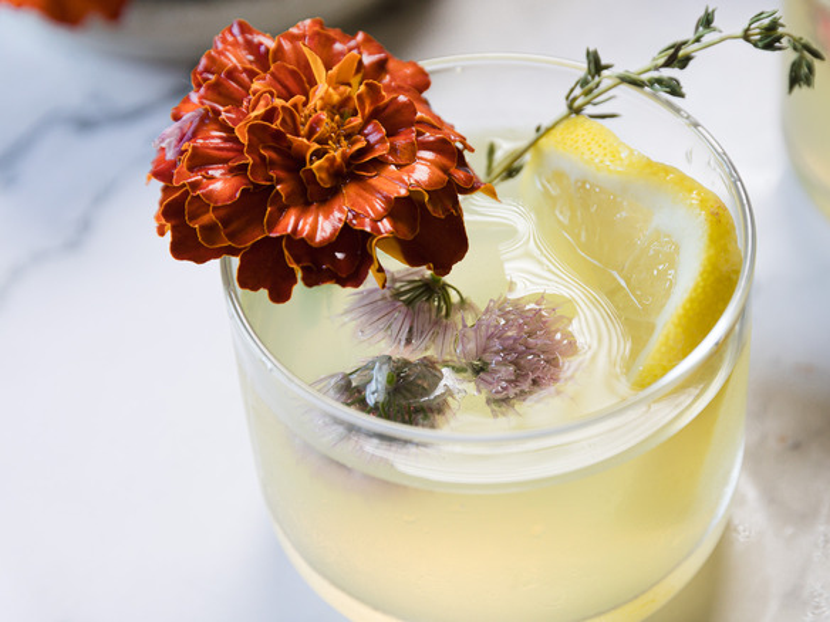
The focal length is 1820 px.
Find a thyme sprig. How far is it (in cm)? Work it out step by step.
Pixel: (663, 83)
Edge pixels: (489, 145), (802, 37)
Size in pixels = sqrt((802 - 489)^2 + (145 - 37)^2) = 331 px
True size: about 5.5 cm
Distance = focal length * true size / size in pixels = 1820 * 5.5 / 331 = 30.2 cm
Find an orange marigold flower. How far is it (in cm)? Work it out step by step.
Pixel: (310, 161)
Edge pixels: (159, 138), (475, 189)
Size in pixels = sqrt((475 - 159)^2 + (189 - 138)^2) = 320 px
True size: about 4.8 cm
Distance = focal length * true size / size in pixels = 1820 * 4.8 / 320 = 27.3 cm
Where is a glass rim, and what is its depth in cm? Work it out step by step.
Pixel: (596, 415)
Edge pixels: (293, 389), (753, 215)
Size in pixels = sqrt((753 - 293)^2 + (389 - 215)^2) = 492 px
True size: about 7.4 cm
Distance = focal length * true size / size in pixels = 1820 * 7.4 / 492 = 27.4 cm
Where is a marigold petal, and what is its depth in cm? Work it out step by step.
Pixel: (429, 243)
Edge pixels: (377, 247), (466, 237)
Size in pixels = sqrt((466 - 377)^2 + (247 - 237)^2) = 90 px
True size: about 1.4 cm
Distance = focal length * true size / size in pixels = 1820 * 1.4 / 90 = 28.3 cm
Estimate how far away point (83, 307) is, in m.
0.370
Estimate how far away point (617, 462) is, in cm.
27.3
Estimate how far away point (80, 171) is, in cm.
39.6
